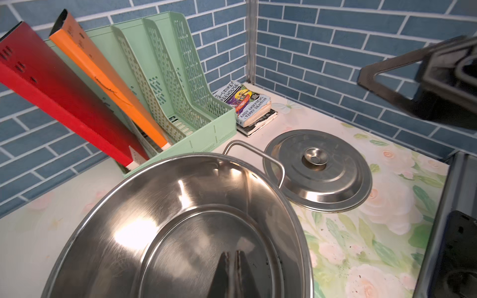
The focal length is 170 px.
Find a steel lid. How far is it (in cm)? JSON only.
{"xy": [328, 179], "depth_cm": 39.7}
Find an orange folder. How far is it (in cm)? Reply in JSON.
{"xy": [68, 36], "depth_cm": 21.8}
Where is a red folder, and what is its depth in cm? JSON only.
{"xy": [35, 73], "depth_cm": 24.8}
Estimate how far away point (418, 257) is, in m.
0.307
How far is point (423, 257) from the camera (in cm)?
30.6
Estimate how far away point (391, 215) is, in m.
0.358
